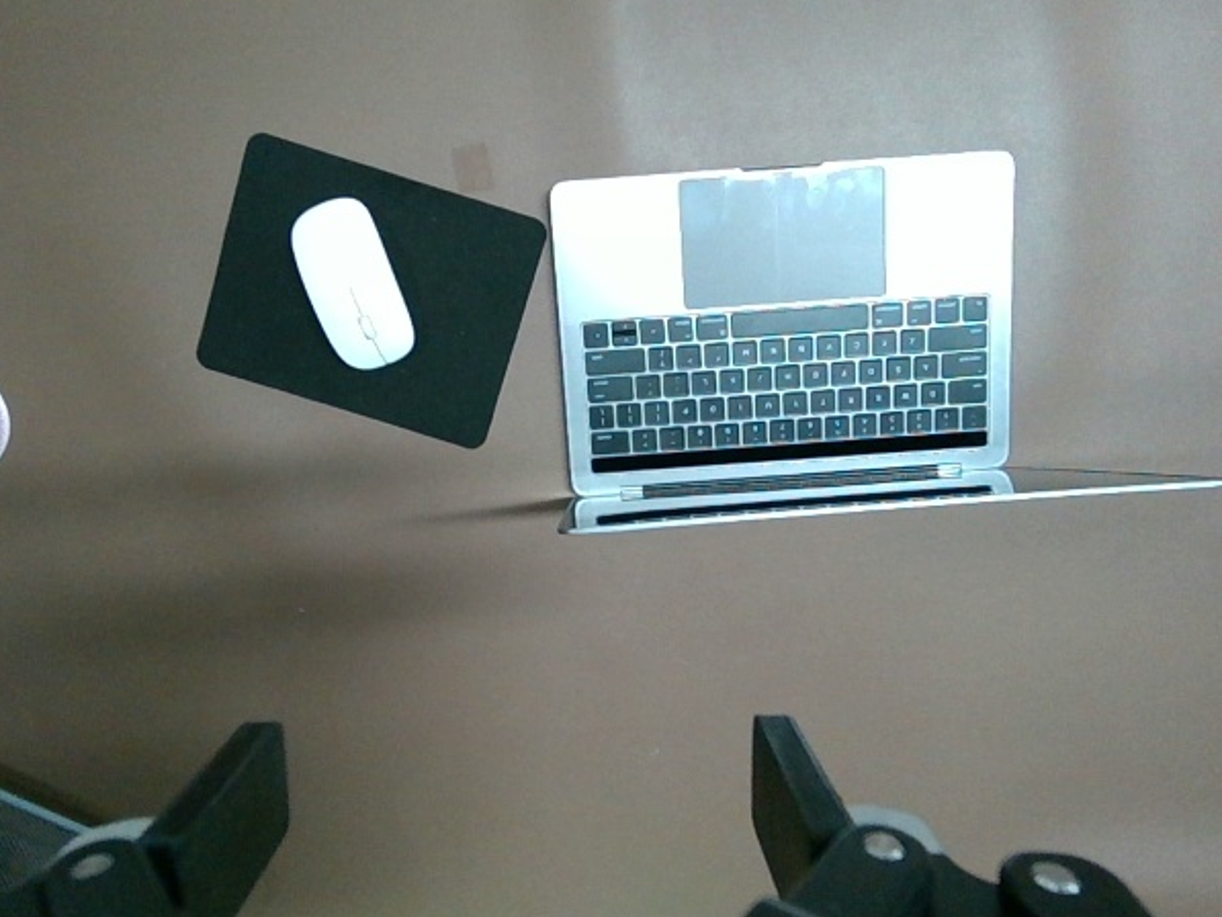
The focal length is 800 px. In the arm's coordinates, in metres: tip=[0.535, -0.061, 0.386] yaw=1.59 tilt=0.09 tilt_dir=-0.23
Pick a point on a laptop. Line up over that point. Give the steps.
Laptop: at (784, 328)
Going straight down, the gripper lands at: (571, 427)
Offset right in the image: about 0.144 m
Offset up in the image: about 0.065 m
Image right, in the arm's axes = (cos(yaw), sin(yaw)) = (cos(1.59), sin(1.59)) = (-0.019, 1.000)
Image up, in the arm's axes = (-sin(yaw), cos(yaw)) = (-1.000, -0.019)
Move = offset right * image right + offset up * image up = 0.144 * (-0.019, 1.000) + 0.065 * (-1.000, -0.019) = (-0.068, 0.143) m
New position = tip + move = (0.535, -0.061) + (-0.068, 0.143) = (0.467, 0.082) m
Distance to move = sqrt((-0.068)^2 + 0.143^2) = 0.158 m
Lined up already (within 0.02 m)? 0.158 >= 0.02, so no
